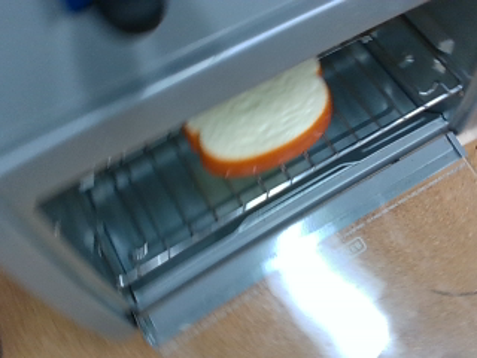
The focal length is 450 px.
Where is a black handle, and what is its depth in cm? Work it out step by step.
Pixel: (134, 17)
Endpoints: (103, 16), (163, 16)
Size in the image = 163 − 103 = 60 px
True size ≈ 1.7 cm
Depth = focal length × true size / size in the image = 450 × 1.7 / 60 = 12.8 cm
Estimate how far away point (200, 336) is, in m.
0.386
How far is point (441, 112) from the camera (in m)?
0.368
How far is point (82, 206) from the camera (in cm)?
29.3
